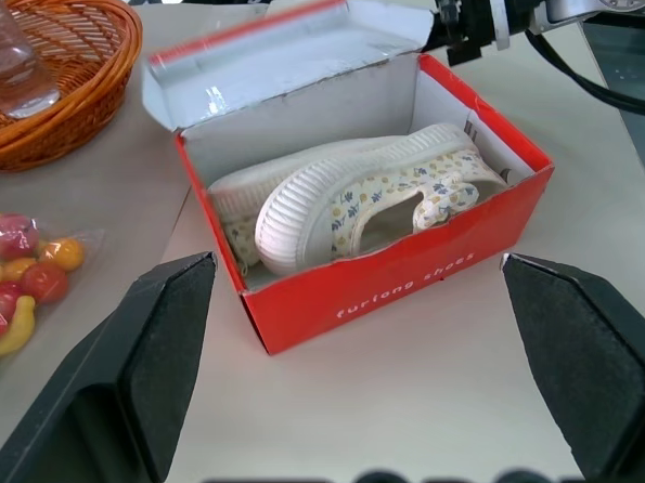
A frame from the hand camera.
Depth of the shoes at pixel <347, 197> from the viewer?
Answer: approximately 249 millimetres
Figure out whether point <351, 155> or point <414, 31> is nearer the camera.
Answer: point <351, 155>
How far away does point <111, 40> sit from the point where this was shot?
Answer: approximately 451 millimetres
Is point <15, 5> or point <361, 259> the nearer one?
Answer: point <361, 259>
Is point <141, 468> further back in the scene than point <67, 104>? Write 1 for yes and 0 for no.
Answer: 0
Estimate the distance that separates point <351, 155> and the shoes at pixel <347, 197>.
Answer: approximately 32 millimetres
